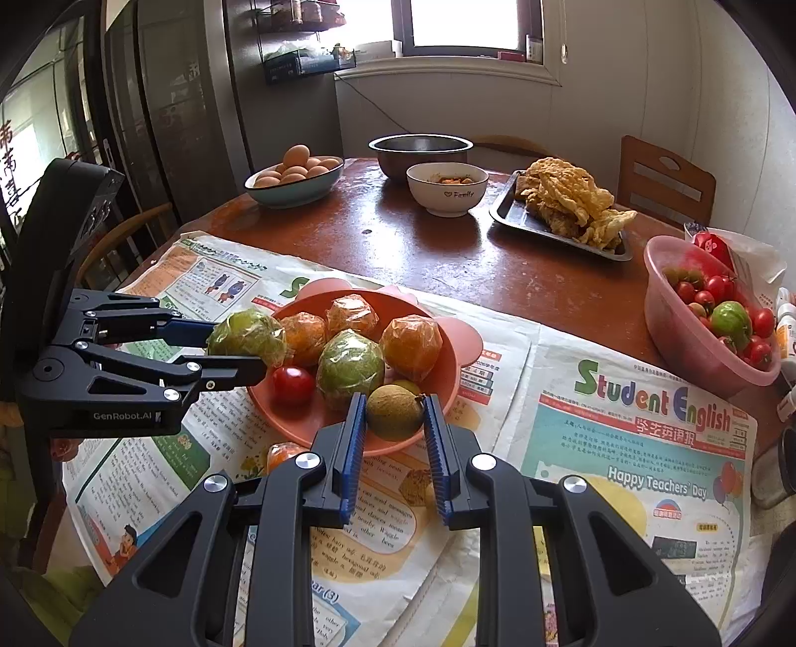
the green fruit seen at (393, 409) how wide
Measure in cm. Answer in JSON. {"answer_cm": 2}
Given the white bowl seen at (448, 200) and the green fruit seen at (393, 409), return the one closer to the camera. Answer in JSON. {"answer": "green fruit"}
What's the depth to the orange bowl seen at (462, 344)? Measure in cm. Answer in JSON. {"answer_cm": 21}
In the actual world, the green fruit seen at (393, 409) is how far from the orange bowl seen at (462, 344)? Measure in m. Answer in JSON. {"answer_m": 0.11}
